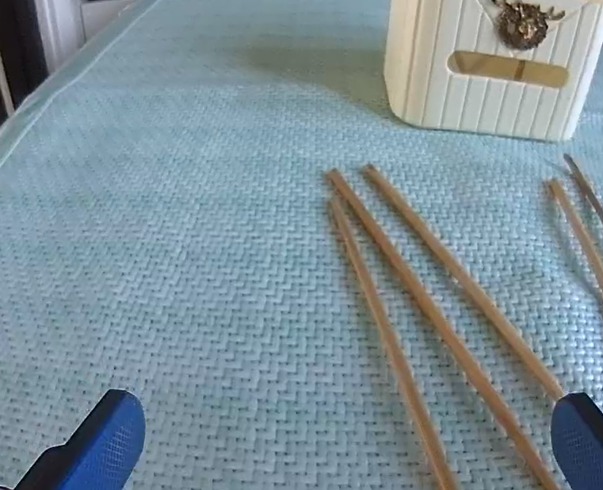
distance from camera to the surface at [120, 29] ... 551 millimetres.
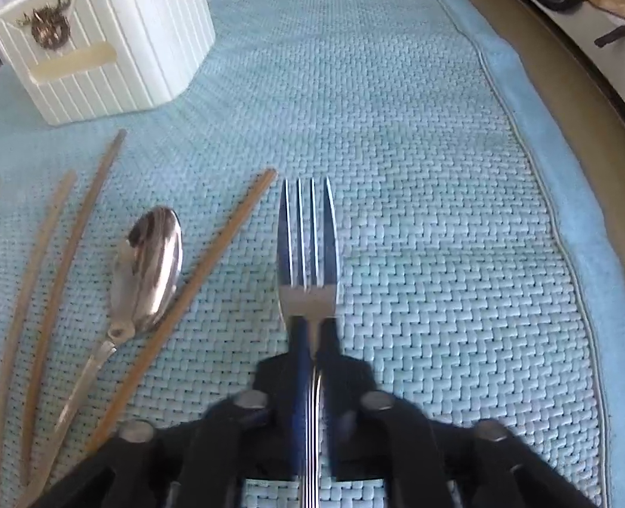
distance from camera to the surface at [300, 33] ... 281 millimetres.
